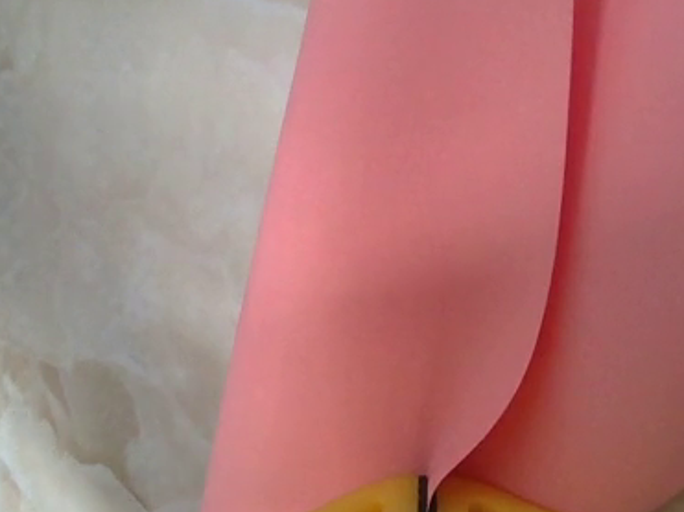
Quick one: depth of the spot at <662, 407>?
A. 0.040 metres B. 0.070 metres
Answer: B. 0.070 metres
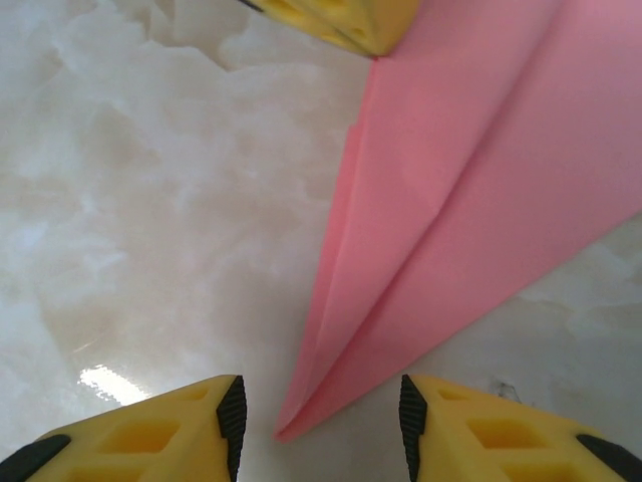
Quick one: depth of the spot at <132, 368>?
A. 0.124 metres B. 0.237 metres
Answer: A. 0.124 metres
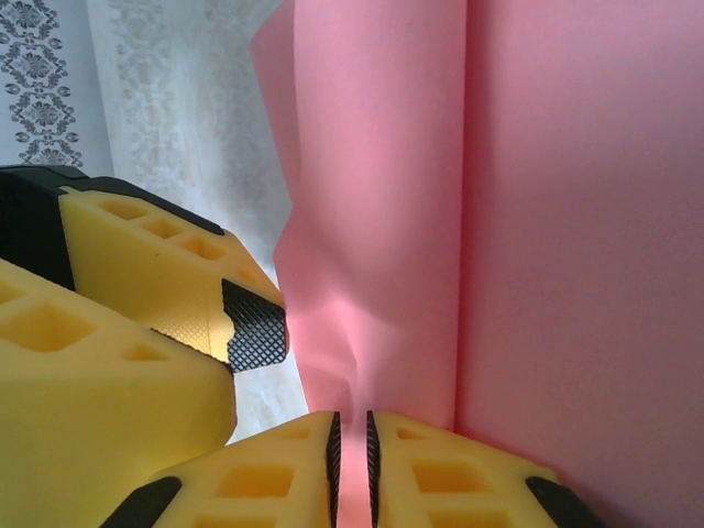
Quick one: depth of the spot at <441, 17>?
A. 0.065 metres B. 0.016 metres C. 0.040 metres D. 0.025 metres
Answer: A. 0.065 metres
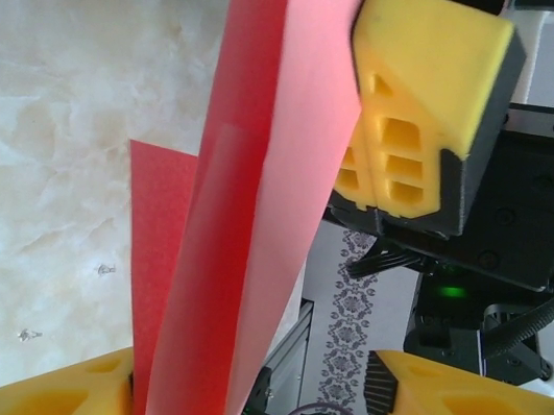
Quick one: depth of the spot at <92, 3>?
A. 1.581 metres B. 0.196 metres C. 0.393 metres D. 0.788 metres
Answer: B. 0.196 metres
